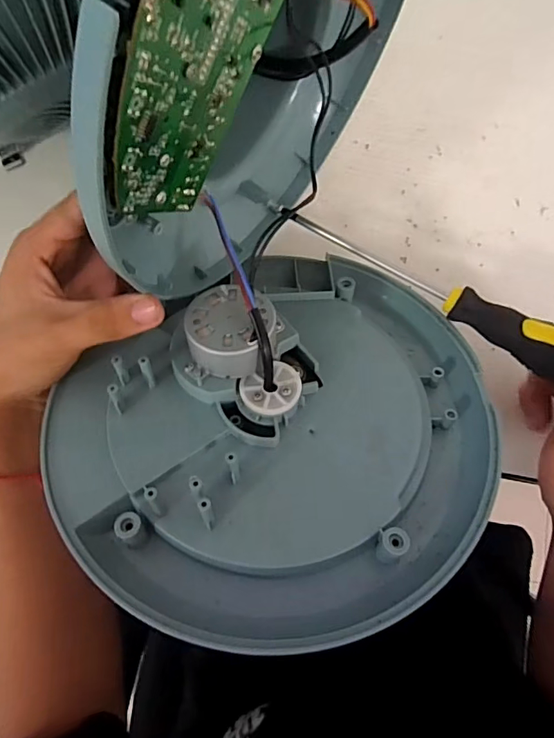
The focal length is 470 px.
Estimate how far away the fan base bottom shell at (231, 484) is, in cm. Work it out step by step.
Edge pixels: (40, 453), (501, 453)
Real span ≈ 24.2 cm
Span in the image = 501 - 40 = 461 px
Depth = focal length * real span / span in the image = 470 * 24.2 / 461 = 24.7 cm
